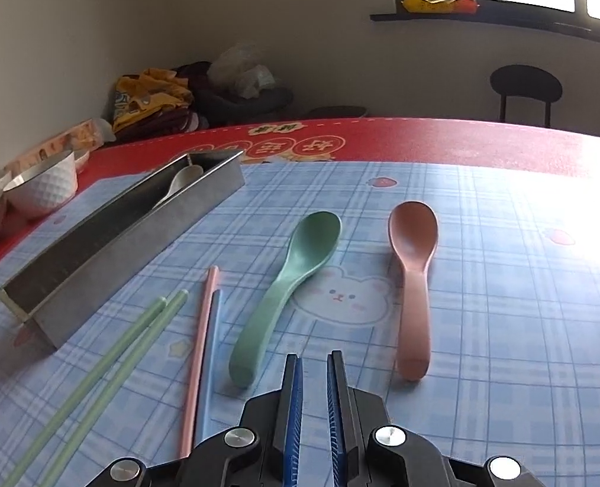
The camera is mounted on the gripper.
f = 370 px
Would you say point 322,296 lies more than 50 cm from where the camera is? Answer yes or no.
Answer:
No.
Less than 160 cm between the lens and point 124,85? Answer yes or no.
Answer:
Yes.
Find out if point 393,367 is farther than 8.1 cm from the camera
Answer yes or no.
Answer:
Yes.
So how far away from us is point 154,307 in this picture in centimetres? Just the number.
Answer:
24.6
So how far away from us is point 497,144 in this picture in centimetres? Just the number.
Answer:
41.8
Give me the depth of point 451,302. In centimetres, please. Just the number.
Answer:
20.7
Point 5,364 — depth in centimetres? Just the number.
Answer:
21.9
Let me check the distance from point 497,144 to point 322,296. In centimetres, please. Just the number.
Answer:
34.9
